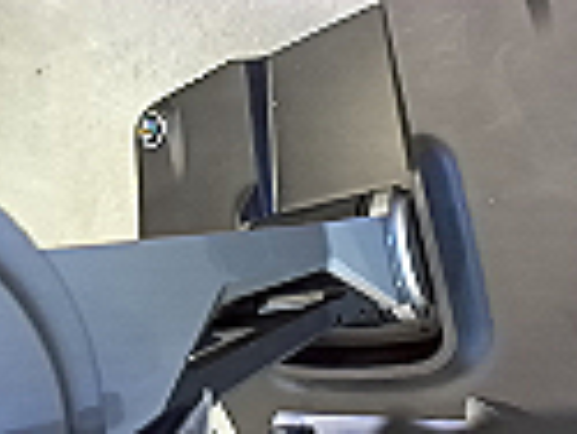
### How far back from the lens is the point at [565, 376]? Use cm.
Roughly 33.5 centimetres.

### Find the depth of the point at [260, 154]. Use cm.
Roughly 53.9 centimetres.

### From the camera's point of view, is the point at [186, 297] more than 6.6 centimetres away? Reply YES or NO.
YES.

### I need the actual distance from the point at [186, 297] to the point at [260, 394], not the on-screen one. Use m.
Roughly 0.386 metres.

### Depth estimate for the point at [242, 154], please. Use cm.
Roughly 54.0 centimetres.

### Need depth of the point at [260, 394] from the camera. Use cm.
Roughly 49.8 centimetres.

